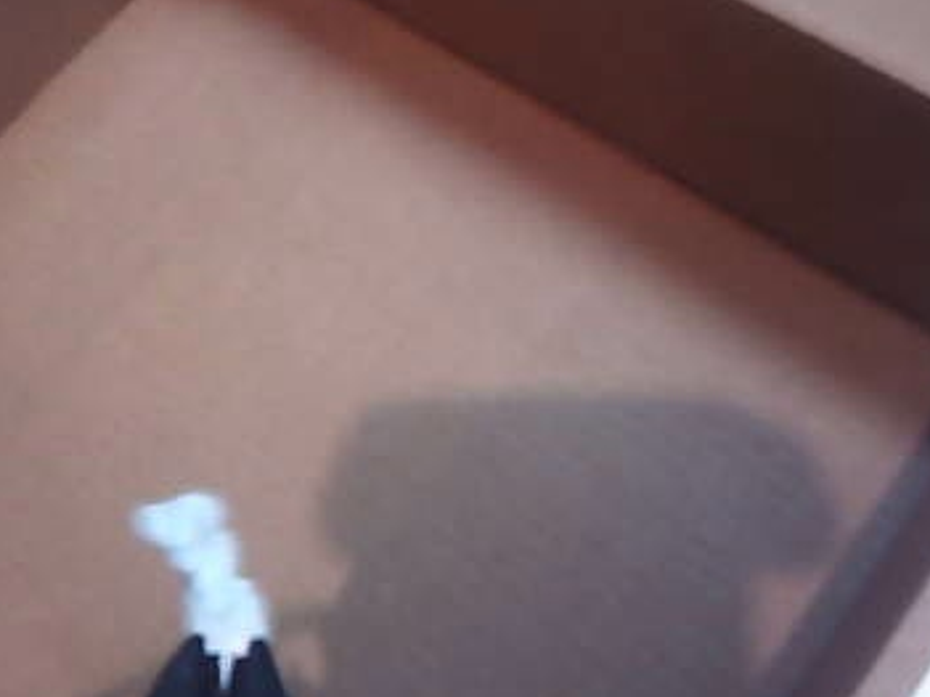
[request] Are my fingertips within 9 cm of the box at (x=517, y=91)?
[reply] nope
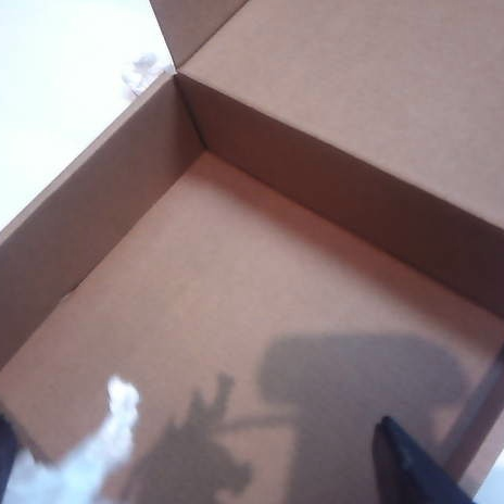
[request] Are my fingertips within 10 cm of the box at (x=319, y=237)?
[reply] nope
